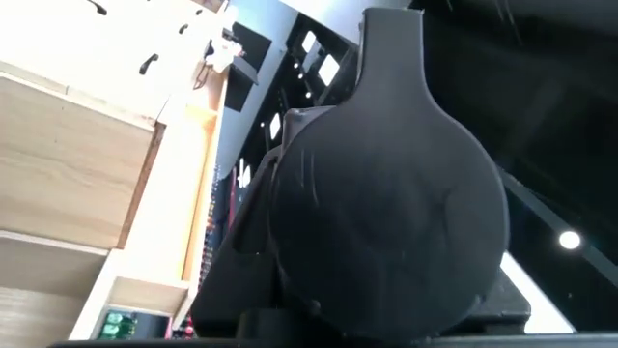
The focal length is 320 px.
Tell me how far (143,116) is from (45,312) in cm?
46.2

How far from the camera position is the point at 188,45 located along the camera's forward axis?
1009mm

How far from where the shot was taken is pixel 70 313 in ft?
2.115

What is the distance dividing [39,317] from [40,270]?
9.3 centimetres

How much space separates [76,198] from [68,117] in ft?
0.514

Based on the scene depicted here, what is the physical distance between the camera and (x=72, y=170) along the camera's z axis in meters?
0.545

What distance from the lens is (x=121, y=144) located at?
21.11 inches

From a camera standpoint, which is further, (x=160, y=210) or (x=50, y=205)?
(x=160, y=210)

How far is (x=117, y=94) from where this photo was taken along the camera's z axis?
1.775 ft

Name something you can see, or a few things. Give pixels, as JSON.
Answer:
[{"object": "pouch", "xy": [386, 213]}]

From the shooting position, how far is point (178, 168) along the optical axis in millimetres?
1170

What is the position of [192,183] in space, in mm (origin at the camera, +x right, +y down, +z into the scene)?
(-422, 41, 1149)

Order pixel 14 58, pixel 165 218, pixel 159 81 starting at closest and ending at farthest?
pixel 14 58 → pixel 159 81 → pixel 165 218

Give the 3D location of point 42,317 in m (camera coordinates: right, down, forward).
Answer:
(-0.528, 0.289, 0.617)

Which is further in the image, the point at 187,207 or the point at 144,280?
the point at 187,207

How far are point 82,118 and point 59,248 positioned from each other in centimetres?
28.1

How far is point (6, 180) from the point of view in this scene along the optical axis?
53.6 cm

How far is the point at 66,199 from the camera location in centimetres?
56.8
